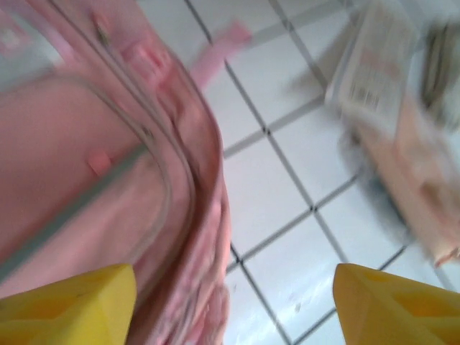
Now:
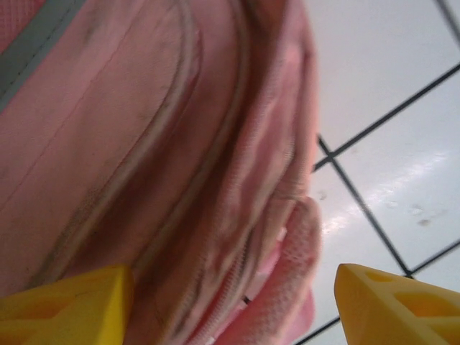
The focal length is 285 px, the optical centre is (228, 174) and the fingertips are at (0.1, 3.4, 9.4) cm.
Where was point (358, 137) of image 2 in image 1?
[256, 250]
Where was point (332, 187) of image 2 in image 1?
[241, 282]
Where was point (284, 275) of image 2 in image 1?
[208, 334]
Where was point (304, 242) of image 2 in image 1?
[220, 312]
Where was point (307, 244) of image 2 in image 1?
[222, 313]
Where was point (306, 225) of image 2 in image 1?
[220, 298]
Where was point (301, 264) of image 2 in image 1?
[218, 327]
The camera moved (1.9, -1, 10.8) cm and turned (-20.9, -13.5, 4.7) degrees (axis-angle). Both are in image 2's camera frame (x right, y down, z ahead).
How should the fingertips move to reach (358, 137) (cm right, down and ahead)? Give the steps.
In image 1: (256, 250)
Lens distortion: small, but there's too little parallax to triangulate reliably
Depth by eye ≈ 17.5 cm
Right of the camera = (x - centre x) · depth / focal length = (358 - 228) · 17.5 / 285 = 8.0 cm
Down from the camera = (y - centre y) · depth / focal length = (137 - 174) · 17.5 / 285 = -2.3 cm
Offset = (right, down, depth) - fingertips = (8.0, -2.3, 17.5) - (0.1, 3.4, 9.4) = (7.9, -5.7, 8.1) cm
If I closed now, would that point be between the fingertips? no
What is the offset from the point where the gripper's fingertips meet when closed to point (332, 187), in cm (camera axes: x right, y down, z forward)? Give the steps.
In image 1: (241, 282)
Lens distortion: small
Without the rotation = (241, 282) rotated by (20.9, 13.5, -4.7) degrees = (312, 171)
Parallax in x = 312 - 332 = -20 px
Pixels from centre = 312 - 228 = 84 px
Depth = (focal length · move right - pixels from centre · move ahead) / parallax = (285 · 1.9 - 84 · 10.8) / (-20) = (541.5 - 907.2) / (-20) = -365.7 / (-20) = 18.3 cm
Right of the camera = (x - centre x) · depth / focal length = (332 - 228) · 18.3 / 285 = 6.7 cm
Down from the camera = (y - centre y) · depth / focal length = (187 - 174) · 18.3 / 285 = 0.8 cm
Offset = (right, down, depth) - fingertips = (6.7, 0.8, 18.3) - (0.1, 3.4, 9.4) = (6.6, -2.6, 8.9) cm
If I closed now, would that point be between the fingertips? no
